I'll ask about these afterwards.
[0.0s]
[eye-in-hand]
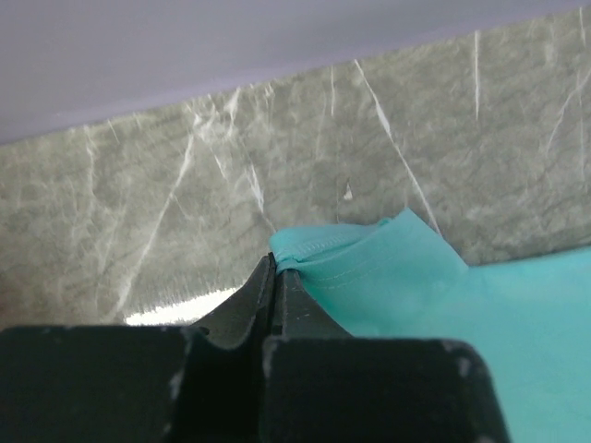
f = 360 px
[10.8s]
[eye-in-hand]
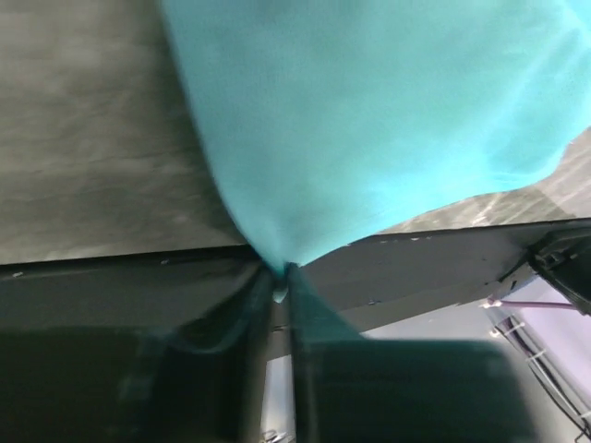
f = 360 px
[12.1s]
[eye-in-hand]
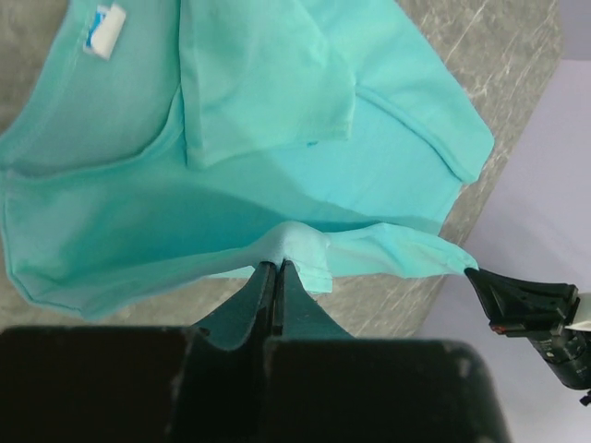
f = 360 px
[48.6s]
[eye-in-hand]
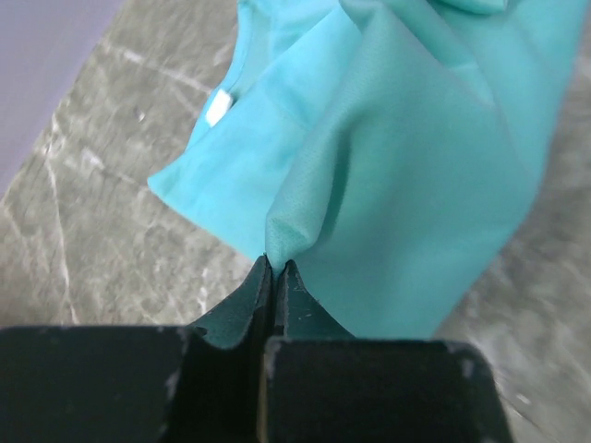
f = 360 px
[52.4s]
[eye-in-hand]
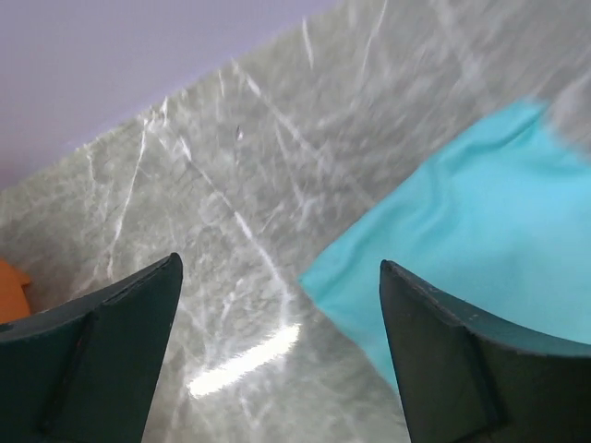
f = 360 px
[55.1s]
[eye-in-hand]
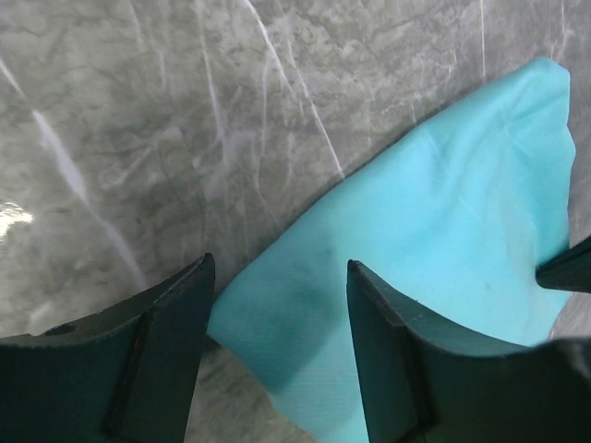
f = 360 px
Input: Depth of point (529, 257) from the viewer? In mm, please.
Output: 256 millimetres
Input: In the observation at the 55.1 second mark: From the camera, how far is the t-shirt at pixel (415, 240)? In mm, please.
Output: 190 millimetres
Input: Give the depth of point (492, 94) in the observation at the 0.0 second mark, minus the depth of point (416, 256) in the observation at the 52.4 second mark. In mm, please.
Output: -49 millimetres
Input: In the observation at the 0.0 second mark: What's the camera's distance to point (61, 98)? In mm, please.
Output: 245 millimetres
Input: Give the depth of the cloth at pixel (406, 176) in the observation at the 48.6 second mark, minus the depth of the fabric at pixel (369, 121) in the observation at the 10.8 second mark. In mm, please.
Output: 46 millimetres
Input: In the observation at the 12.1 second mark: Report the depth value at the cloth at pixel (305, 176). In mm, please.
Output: 338 millimetres
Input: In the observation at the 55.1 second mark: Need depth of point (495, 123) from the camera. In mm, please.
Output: 209 millimetres
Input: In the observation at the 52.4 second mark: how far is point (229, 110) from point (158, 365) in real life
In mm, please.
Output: 314 millimetres
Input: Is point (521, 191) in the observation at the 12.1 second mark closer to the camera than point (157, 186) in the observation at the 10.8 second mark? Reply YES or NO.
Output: NO
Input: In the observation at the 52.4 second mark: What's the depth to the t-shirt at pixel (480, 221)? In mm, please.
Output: 295 millimetres
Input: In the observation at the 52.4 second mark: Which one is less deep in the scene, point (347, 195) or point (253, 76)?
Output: point (347, 195)
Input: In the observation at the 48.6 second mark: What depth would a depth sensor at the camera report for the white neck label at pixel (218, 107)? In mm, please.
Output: 282 millimetres
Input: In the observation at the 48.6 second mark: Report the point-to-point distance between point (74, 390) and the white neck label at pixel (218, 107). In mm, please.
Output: 276 millimetres
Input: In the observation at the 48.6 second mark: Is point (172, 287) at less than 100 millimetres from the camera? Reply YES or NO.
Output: NO
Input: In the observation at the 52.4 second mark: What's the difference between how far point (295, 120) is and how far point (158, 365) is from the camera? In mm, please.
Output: 246 millimetres
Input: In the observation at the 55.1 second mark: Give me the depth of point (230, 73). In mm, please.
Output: 155 millimetres
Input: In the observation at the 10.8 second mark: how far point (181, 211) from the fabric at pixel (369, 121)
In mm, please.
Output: 64 millimetres
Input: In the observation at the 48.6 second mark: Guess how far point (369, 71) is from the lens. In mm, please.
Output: 131 millimetres
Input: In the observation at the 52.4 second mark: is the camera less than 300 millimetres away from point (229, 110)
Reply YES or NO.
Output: NO
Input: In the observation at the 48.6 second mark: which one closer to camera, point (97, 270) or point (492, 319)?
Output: point (492, 319)
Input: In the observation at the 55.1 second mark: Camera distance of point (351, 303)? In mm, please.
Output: 139 millimetres
